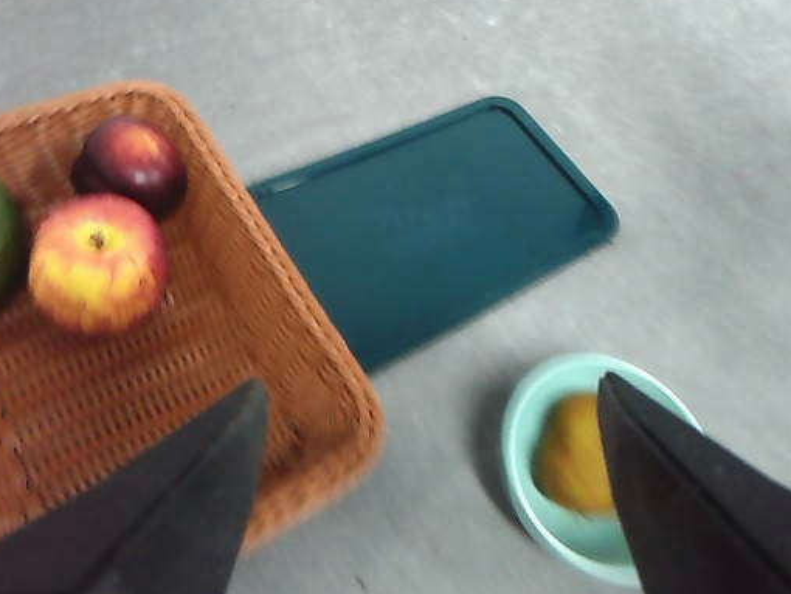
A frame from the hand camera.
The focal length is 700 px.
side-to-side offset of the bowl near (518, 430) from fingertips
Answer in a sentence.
My estimate is 0.05 meters to the right.
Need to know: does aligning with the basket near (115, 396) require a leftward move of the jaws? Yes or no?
Yes
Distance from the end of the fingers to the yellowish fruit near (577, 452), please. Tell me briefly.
0.30 meters away.
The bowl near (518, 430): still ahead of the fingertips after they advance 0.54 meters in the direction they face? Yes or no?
No
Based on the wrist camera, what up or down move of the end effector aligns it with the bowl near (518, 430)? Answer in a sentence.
Moving 0.19 meters down aligns it.
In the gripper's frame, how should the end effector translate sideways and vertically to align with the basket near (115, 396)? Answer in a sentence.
The in-plane displacement from the gripper axis to the basket near (115, 396) amounts to 0.18 meters to the left and 0.15 meters down.
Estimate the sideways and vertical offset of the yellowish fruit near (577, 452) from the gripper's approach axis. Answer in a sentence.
Go 0.08 meters to the right and 0.19 meters down.
